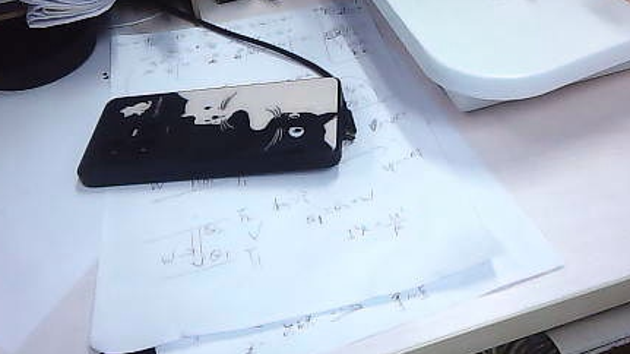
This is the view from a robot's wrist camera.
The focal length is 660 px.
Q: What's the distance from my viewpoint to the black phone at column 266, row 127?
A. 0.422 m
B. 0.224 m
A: A
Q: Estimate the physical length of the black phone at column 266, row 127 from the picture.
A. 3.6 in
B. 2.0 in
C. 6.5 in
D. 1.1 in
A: C
